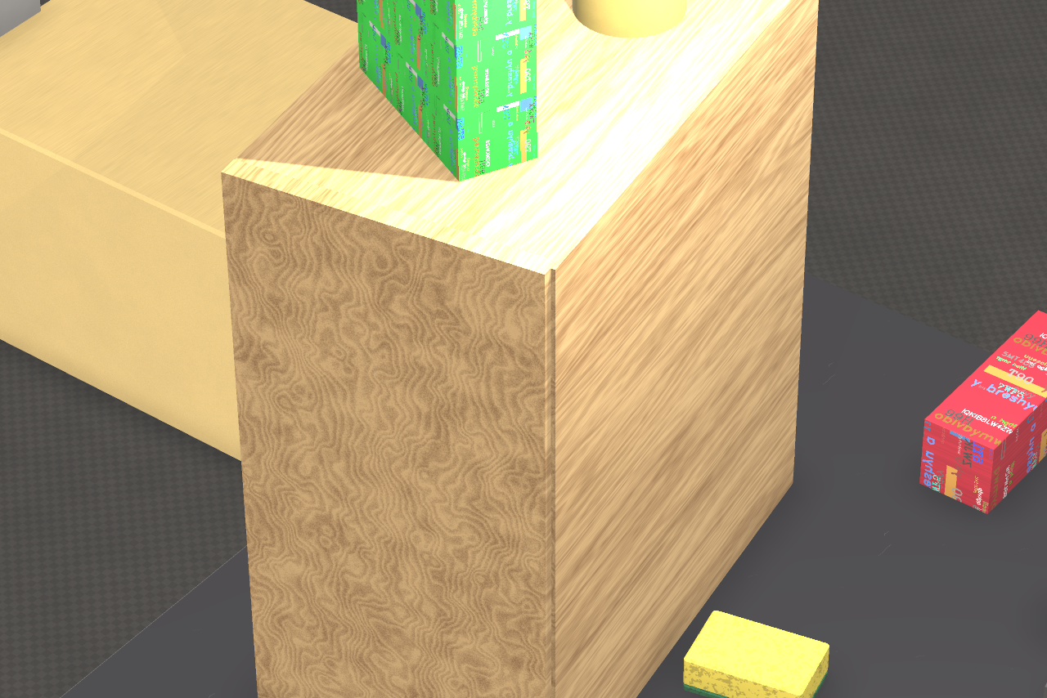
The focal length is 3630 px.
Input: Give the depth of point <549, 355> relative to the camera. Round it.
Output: Point <549, 355> sits 2.6 meters from the camera.
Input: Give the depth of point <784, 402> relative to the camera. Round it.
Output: Point <784, 402> sits 3.1 meters from the camera.
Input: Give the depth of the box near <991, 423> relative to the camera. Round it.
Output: The box near <991, 423> sits 3.1 meters from the camera.
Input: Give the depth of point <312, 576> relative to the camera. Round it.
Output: Point <312, 576> sits 2.8 meters from the camera.
